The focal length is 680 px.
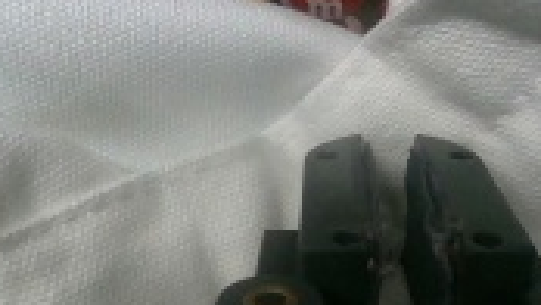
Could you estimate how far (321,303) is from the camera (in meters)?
0.07

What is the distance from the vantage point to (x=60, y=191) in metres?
0.10

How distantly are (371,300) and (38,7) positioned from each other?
64 millimetres

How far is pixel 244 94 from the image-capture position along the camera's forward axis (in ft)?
0.37

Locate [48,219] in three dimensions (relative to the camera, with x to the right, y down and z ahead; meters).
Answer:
(-0.031, 0.010, 0.099)

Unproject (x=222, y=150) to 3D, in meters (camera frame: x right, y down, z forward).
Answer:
(-0.008, 0.000, 0.113)

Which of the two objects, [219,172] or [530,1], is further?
[219,172]

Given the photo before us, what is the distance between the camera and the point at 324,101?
107 mm

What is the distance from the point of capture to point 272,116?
0.12 meters

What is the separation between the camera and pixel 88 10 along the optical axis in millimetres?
102

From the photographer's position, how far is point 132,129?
0.11 m

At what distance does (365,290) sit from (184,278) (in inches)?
1.47

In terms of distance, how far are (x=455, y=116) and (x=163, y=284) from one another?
0.05 metres

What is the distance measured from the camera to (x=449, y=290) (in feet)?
0.23

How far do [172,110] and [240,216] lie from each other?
2.1 cm

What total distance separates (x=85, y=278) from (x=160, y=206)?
15 mm

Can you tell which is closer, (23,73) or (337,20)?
(23,73)

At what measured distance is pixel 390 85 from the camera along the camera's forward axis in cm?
9.4

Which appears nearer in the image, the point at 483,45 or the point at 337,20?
the point at 483,45

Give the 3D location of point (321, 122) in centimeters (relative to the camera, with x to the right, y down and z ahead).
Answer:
(0.8, -0.4, 10.3)

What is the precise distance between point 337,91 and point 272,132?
0.01 metres
